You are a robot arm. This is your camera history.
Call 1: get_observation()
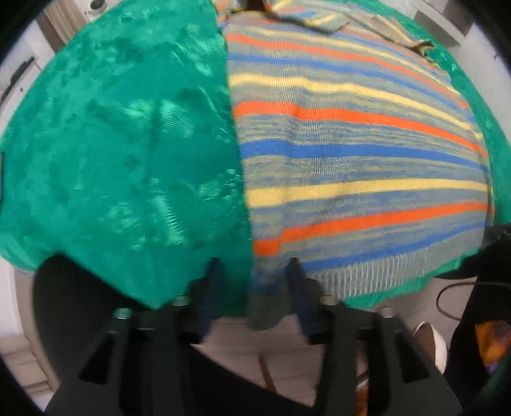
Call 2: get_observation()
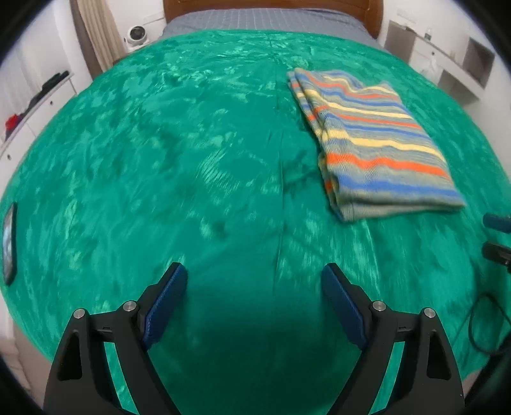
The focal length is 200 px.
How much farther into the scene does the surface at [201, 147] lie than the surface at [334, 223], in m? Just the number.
0.041
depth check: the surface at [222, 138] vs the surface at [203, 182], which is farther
surface at [222, 138]
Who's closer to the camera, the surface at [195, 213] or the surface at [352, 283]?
surface at [352, 283]
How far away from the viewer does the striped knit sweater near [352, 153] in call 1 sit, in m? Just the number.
0.120
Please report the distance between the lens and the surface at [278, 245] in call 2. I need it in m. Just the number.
0.132
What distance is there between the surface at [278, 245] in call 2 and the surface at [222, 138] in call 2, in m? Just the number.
0.119
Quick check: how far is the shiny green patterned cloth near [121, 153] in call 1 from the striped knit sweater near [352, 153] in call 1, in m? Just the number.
0.168
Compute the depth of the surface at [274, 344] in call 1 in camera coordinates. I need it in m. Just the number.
0.652
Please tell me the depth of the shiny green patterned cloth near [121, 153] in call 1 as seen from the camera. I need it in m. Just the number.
0.121
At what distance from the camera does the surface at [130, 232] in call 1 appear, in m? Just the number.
0.116
